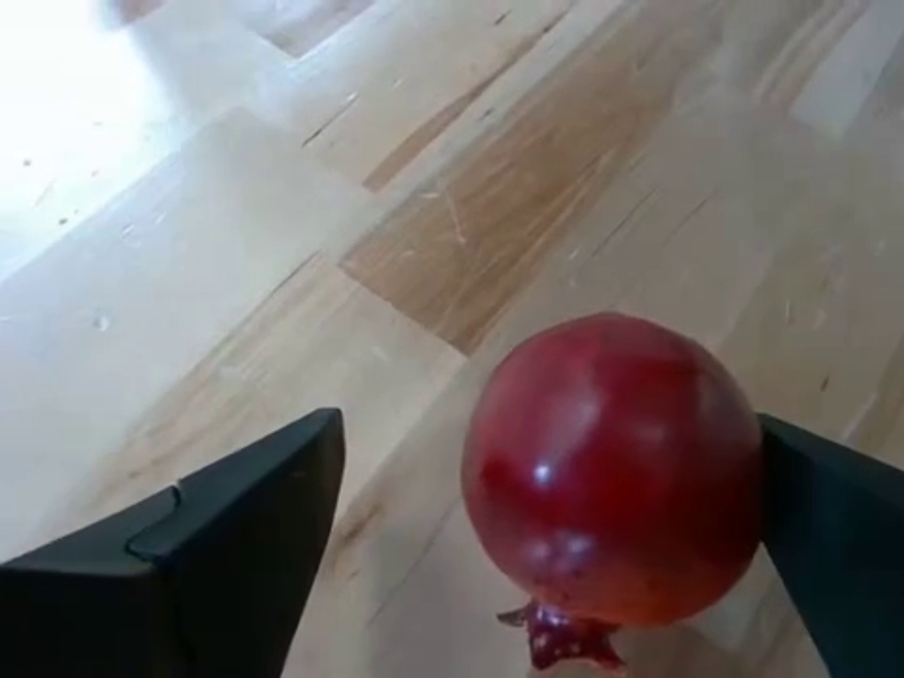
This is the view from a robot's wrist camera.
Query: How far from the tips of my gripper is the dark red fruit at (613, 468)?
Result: 27 mm
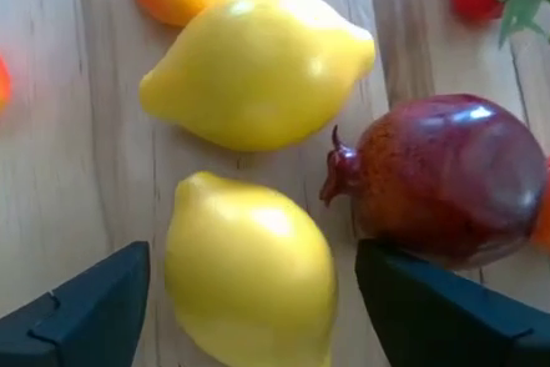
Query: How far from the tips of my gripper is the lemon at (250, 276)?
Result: 21 mm
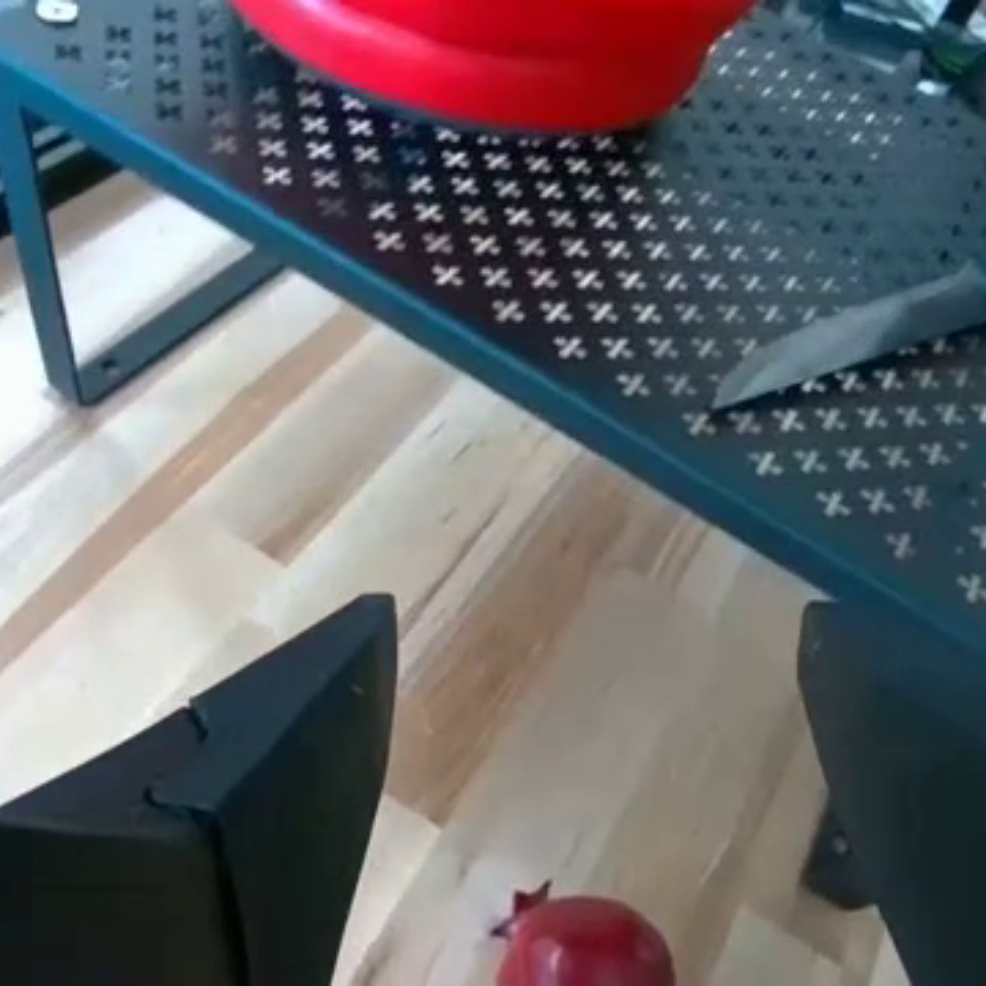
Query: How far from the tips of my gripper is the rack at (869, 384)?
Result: 130 mm
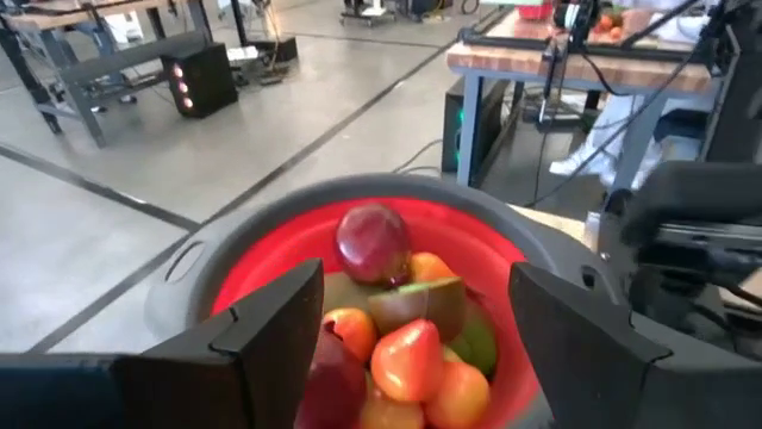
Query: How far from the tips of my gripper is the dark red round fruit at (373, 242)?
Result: 104 mm
